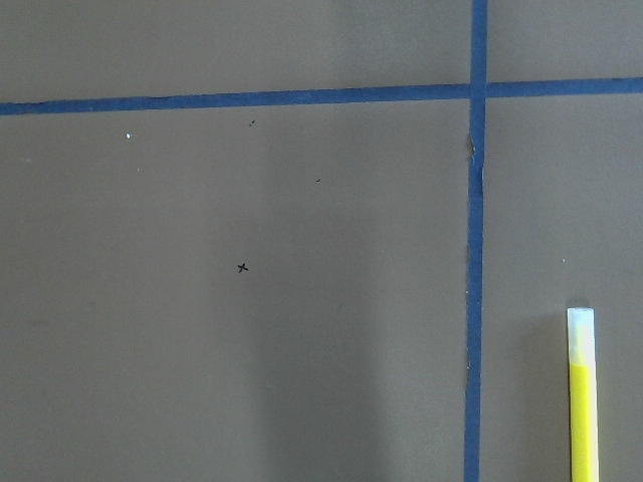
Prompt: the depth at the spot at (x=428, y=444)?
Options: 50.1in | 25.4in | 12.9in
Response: 12.9in

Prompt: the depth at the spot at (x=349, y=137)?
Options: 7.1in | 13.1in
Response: 13.1in

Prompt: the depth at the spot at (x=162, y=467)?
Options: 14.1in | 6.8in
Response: 14.1in

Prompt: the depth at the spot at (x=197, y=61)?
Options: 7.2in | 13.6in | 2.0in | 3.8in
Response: 13.6in

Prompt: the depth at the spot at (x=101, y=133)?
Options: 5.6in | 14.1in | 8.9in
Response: 14.1in

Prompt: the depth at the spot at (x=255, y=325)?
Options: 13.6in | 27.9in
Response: 13.6in

